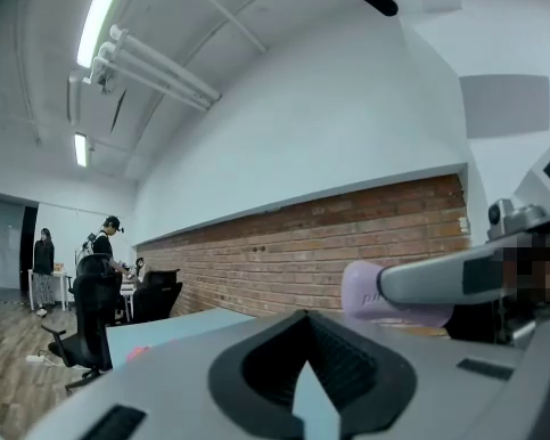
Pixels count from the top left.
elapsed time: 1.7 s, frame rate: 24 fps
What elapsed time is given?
The elapsed time given is 1.7 s.
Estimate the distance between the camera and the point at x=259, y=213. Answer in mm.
1157
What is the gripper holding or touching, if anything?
The grey gripper part on the right appears to be touching a pale purple object with rounded edges.
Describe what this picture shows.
A wide-angle view of a room with a brick and white wall, people and black office chairs on the left, and gripper parts with a pale purple object in the foreground.
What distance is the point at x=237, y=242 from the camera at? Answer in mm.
1260
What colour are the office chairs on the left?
The office chairs are black.
